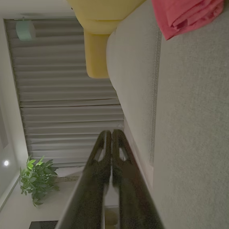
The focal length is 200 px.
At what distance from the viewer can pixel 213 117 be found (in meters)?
0.19

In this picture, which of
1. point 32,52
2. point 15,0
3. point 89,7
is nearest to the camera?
point 89,7

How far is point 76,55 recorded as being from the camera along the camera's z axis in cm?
363.8

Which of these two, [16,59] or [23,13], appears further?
[16,59]

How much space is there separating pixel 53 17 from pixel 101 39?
1.29 meters

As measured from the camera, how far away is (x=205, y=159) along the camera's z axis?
20.5 centimetres

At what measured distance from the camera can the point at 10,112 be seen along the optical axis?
151.80 inches

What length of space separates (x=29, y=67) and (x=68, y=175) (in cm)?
219.5

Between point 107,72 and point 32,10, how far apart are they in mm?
1331

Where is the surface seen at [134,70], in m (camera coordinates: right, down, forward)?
(0.069, -0.151, 0.694)

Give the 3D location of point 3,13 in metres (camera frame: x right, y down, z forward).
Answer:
(-1.586, -1.451, 2.780)

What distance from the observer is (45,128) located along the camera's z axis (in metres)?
4.07

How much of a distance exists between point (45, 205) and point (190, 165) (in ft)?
11.73

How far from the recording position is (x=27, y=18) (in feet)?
10.53

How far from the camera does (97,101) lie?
12.947 ft

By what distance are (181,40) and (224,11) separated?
0.298 ft

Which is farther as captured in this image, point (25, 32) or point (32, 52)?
point (32, 52)

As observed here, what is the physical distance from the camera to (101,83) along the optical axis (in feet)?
12.58

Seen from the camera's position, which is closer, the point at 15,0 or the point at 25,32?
the point at 15,0

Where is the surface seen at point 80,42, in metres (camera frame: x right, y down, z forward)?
(-0.609, -1.300, 3.568)

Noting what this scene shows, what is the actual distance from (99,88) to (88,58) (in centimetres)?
105.4

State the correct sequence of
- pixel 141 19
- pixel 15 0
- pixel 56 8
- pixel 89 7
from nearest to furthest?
pixel 141 19 < pixel 89 7 < pixel 15 0 < pixel 56 8

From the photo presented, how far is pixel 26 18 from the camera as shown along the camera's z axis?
328.3 cm
